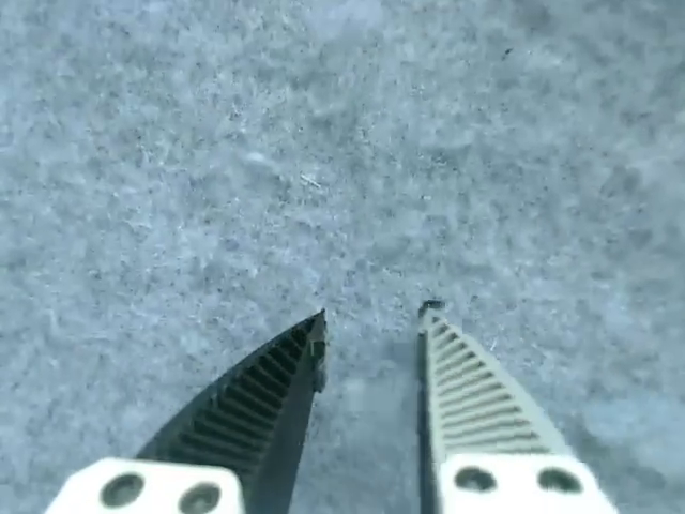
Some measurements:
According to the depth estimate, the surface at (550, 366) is 128 millimeters from the camera.
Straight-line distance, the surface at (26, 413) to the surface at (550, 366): 147 millimeters.
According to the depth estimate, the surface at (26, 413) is 139 millimeters from the camera.
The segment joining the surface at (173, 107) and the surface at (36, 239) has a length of 56 millimeters.
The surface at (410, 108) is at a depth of 134 millimeters.
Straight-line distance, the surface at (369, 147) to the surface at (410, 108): 15 millimeters.
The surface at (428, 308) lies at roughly 131 millimeters from the camera.
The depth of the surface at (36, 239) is 142 millimeters.
